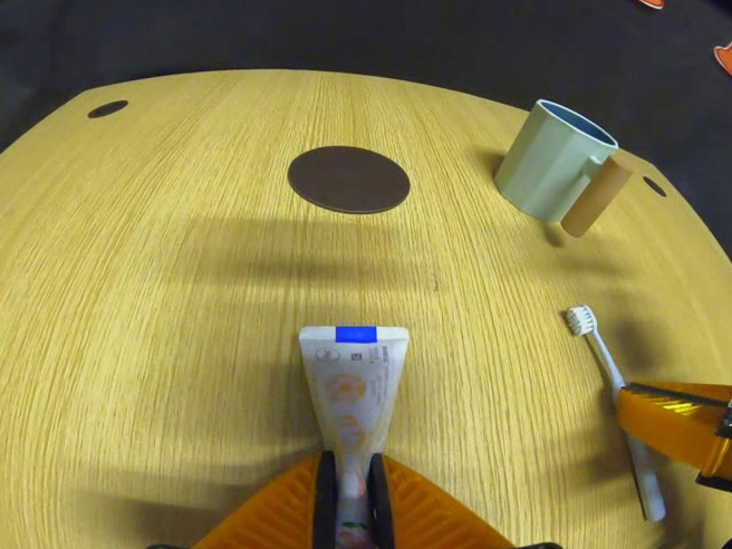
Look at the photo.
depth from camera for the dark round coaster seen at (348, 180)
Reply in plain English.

The dark round coaster seen at (348, 180) has a depth from the camera of 27.5 cm.

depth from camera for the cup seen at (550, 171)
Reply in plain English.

The cup seen at (550, 171) has a depth from the camera of 25.0 cm.

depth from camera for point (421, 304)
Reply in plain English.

Point (421, 304) has a depth from the camera of 20.7 cm.

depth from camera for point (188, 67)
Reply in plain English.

Point (188, 67) has a depth from the camera of 46.2 cm.

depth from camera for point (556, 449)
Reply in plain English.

Point (556, 449) has a depth from the camera of 15.8 cm.

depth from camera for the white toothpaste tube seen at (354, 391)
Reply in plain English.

The white toothpaste tube seen at (354, 391) has a depth from the camera of 13.6 cm.

